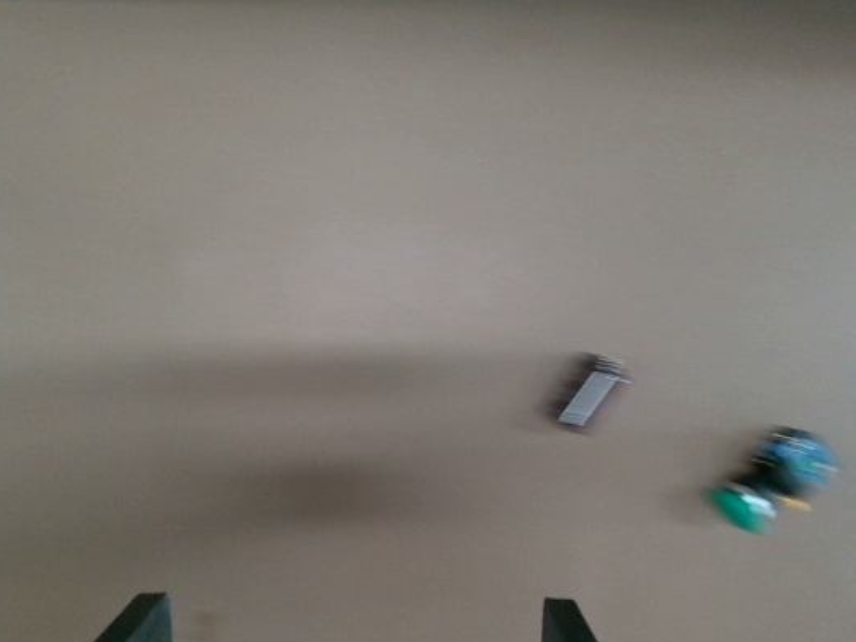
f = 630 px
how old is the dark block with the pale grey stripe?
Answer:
can't tell from a photo
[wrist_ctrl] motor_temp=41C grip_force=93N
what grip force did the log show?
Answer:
The log shows a grip force of 93 N.
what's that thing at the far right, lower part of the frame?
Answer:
blurry part with blue, black and green sections
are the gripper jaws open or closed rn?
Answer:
open
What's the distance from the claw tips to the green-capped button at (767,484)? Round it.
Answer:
roughly 39 centimeters
